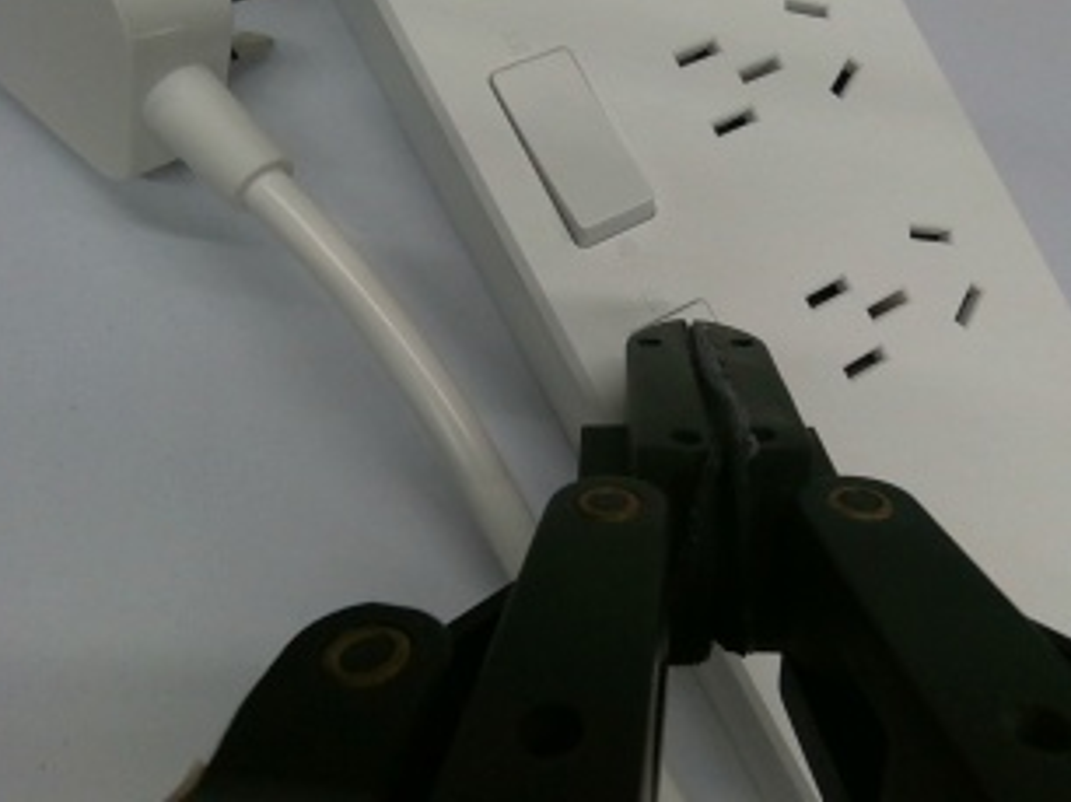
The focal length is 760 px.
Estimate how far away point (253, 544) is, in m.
0.117
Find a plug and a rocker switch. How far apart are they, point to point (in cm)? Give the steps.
Plug: at (82, 57), depth ~ 9.9 cm
Rocker switch: at (572, 148), depth ~ 11.4 cm
Gap in the image plane ~ 6.4 cm
Depth gap = 11.4 - 9.9 = 1.5 cm
Total distance = sqrt(gap in the image plane**2 + depth gap**2) = sqrt(6.4**2 + 1.5**2) = 6.6 cm
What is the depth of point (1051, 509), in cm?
12.6
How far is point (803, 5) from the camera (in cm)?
13.0
